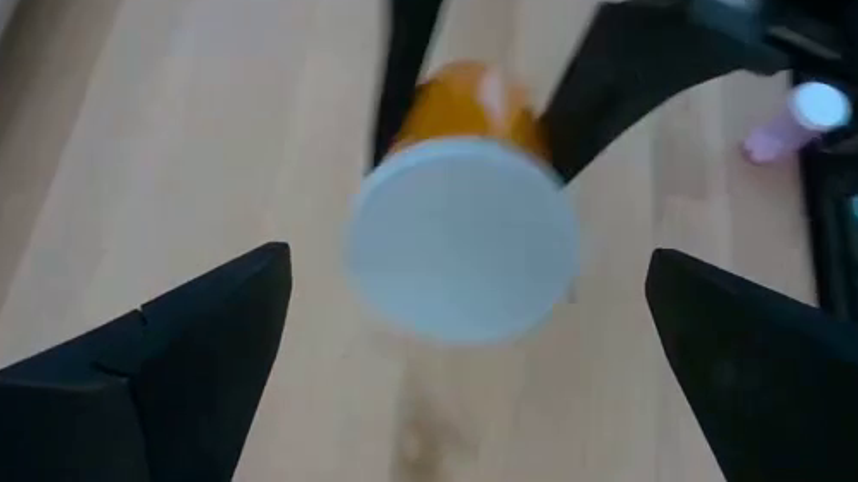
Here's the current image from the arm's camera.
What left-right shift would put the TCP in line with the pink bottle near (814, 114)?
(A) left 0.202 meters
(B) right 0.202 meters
B

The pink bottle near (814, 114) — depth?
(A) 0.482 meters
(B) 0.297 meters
B

